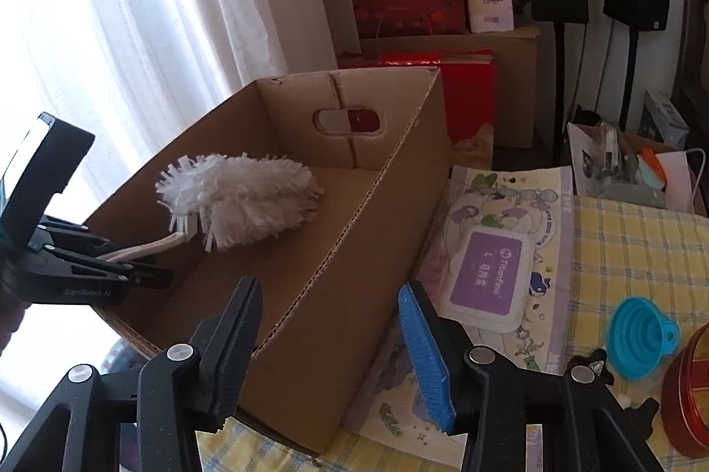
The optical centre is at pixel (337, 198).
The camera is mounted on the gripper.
Give the 3D coordinates of the white fluffy duster relative to the camera origin, in inches, with the axis convention x forward, y left, z up. (12.9, 3.3, -0.2)
